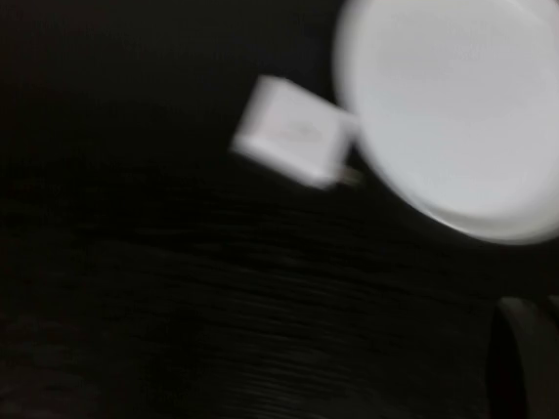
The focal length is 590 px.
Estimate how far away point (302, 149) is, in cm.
34.7
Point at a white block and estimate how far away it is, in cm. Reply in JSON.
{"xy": [293, 134], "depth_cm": 34.7}
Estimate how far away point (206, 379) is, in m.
0.336
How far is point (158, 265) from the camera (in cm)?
34.1
